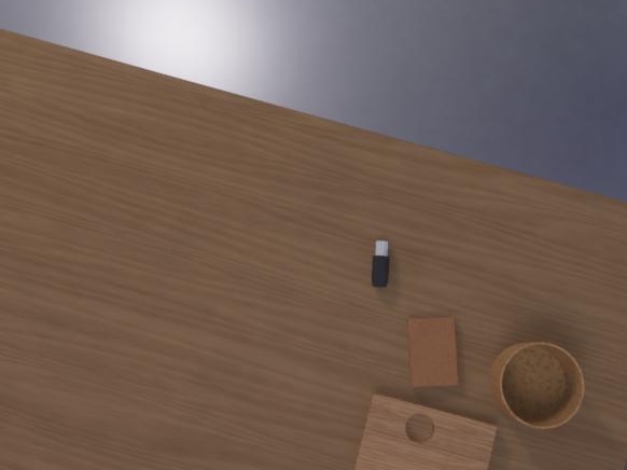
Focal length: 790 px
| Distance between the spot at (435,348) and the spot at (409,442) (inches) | 4 |
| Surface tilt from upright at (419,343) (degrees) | 90 |
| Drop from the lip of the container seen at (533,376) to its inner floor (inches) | 2 |
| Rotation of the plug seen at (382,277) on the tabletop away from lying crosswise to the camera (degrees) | 86 |
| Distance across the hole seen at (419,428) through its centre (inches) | 1 |
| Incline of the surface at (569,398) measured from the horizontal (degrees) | 89 |
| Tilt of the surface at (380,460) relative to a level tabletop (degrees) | 0 |
